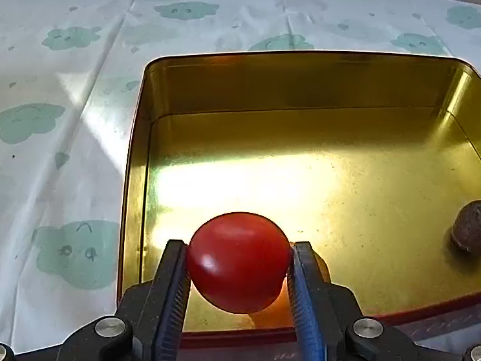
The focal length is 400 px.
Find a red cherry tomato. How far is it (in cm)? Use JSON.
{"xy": [240, 254], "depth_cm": 10.7}
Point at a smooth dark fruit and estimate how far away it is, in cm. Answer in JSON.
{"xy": [480, 228], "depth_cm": 19.3}
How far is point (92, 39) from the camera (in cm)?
36.3
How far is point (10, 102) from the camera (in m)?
0.29
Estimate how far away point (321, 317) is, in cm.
8.2
